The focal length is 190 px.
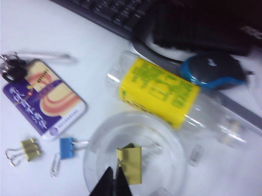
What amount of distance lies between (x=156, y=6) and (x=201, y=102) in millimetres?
178

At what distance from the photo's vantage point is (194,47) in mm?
275

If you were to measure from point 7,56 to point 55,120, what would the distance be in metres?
0.116

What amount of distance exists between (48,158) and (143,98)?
144 millimetres

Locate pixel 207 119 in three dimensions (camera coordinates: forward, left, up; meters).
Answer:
(0.211, -0.084, -0.025)

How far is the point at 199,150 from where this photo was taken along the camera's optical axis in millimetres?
242

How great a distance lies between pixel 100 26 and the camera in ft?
1.044

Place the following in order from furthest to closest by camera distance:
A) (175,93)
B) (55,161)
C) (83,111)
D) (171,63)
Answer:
(171,63)
(83,111)
(55,161)
(175,93)

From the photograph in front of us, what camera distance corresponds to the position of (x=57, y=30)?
1.028ft

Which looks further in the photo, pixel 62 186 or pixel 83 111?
pixel 83 111

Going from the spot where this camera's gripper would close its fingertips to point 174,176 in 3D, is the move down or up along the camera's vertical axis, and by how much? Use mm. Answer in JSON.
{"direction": "down", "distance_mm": 60}

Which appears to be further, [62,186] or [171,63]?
[171,63]

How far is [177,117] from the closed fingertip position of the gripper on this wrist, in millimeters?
124

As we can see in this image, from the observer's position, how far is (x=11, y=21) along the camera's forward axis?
319 mm

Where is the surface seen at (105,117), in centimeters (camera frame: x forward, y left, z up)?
(25.8, 3.9, -2.8)

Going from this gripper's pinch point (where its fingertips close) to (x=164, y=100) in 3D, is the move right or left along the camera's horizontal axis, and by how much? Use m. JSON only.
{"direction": "right", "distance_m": 0.044}

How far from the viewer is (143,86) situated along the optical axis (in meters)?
0.214

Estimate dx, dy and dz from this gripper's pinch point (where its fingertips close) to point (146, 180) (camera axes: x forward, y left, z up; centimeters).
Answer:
(13.2, -2.5, -6.4)

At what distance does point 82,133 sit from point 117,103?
0.063m

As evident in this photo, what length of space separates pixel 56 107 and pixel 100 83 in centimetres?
7.1

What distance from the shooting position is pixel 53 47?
0.301 metres

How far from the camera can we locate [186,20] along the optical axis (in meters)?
0.279

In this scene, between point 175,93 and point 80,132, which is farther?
point 80,132

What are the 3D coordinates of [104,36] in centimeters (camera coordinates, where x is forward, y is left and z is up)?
(31.1, 4.9, 10.3)

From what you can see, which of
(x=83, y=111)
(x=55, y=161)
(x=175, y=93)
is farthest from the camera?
(x=83, y=111)

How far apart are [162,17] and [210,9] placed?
0.276 ft

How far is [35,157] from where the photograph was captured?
9.33 inches
